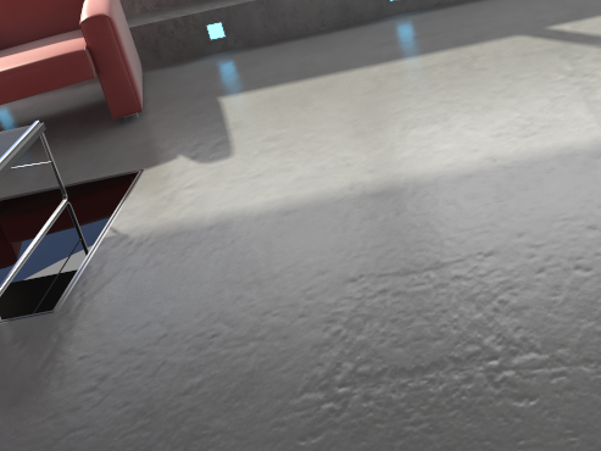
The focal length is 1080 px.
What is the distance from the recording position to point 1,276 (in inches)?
195

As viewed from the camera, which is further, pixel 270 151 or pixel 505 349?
pixel 270 151

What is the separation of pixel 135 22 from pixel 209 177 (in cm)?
259

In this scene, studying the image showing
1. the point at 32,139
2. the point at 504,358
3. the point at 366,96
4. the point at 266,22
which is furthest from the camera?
the point at 266,22

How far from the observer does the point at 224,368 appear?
371cm

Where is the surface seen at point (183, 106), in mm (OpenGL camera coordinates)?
(-696, 714, -6537)

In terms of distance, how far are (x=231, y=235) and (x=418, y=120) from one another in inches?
48.2

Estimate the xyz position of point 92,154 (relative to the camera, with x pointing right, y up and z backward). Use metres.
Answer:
(-1.15, 0.40, -6.17)

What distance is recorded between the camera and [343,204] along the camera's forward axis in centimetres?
465

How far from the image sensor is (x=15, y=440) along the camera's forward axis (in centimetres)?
368

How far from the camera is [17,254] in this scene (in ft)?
16.8

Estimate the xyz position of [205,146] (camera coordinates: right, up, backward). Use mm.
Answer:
(-498, 418, -5779)

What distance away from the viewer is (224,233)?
4.71 meters

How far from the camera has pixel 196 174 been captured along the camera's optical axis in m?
5.44

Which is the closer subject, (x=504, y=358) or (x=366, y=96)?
(x=504, y=358)

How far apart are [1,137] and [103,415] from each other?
2.15 meters

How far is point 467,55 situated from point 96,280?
8.38 feet

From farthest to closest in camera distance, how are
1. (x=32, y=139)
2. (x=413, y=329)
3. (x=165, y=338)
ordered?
(x=32, y=139)
(x=165, y=338)
(x=413, y=329)

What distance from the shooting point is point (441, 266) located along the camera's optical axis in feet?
12.9

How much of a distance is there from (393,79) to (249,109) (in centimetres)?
84

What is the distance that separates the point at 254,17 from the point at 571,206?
3.79 metres

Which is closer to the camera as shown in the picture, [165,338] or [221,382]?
[221,382]

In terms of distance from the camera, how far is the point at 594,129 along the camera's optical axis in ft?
15.2
